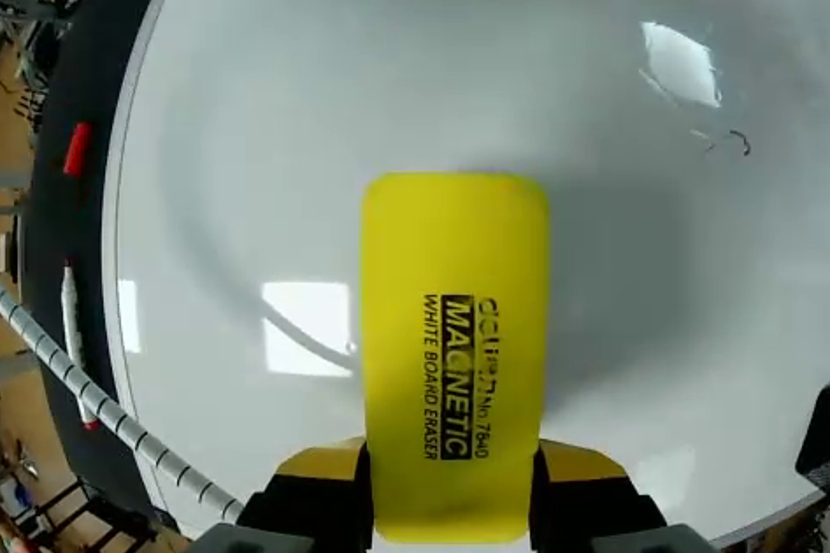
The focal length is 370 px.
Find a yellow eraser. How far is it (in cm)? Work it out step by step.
Location: (451, 241)
Edges: (362, 358), (543, 358)
Size in the image = 543 − 362 = 181 px
Actual size ≈ 4.4 cm
Distance = focal length × actual size ÷ size in the image = 370 × 4.4 ÷ 181 = 9.0 cm
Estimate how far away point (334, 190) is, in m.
0.15
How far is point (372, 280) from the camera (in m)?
0.09
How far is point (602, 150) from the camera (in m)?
0.15
